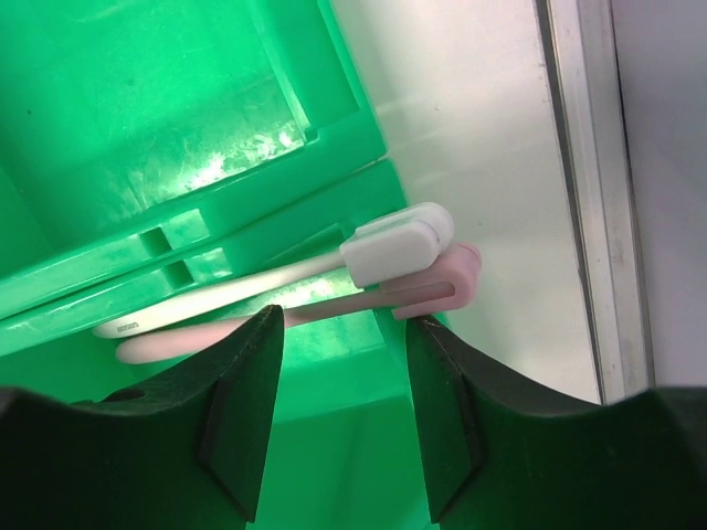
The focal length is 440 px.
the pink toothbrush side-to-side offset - Right by 2.9 cm.
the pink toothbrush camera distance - 12.1 cm.
